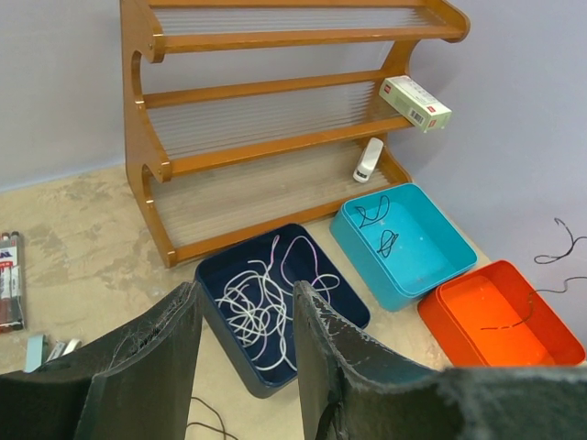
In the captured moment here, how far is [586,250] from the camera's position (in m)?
0.68

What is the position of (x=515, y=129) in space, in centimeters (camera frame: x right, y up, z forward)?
(38.4, 15.7, 71.1)

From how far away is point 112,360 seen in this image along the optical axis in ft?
0.24

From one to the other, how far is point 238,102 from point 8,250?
380 millimetres

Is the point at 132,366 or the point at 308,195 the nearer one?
the point at 132,366

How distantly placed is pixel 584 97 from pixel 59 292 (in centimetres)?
80.3

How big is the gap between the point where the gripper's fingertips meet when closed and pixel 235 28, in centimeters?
40.0

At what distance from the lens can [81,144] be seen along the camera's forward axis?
56.9 centimetres

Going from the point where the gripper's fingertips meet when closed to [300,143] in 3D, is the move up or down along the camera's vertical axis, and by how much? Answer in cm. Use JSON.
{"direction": "up", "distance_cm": 13.3}

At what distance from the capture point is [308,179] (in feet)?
2.46

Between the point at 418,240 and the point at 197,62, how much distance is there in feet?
1.59

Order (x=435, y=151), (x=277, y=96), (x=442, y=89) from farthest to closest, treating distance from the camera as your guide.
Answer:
1. (x=435, y=151)
2. (x=442, y=89)
3. (x=277, y=96)

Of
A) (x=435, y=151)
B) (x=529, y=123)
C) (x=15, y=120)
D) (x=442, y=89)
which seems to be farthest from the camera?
(x=435, y=151)

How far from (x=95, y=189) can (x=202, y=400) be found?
0.36 meters

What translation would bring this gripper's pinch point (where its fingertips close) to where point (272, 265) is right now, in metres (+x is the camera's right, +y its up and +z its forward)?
(-0.015, -0.043, 0.453)

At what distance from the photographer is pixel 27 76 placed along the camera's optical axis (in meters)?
0.45

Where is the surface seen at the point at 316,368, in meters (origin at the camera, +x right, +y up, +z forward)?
(0.005, -0.032, 0.085)

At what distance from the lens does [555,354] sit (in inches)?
25.85

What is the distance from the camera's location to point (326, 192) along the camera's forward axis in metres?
0.74

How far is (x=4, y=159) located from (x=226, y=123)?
1.037 ft

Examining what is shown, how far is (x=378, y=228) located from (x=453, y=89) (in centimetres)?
30.8

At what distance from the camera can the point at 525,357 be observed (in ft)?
2.13

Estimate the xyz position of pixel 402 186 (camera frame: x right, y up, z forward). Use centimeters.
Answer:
(19.5, 6.0, 72.8)

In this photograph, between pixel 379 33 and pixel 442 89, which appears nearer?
pixel 379 33

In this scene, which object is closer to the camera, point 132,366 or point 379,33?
point 132,366

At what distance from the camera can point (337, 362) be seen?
75mm

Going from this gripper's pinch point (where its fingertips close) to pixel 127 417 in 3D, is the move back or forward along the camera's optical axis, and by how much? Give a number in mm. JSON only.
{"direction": "back", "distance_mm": 82}
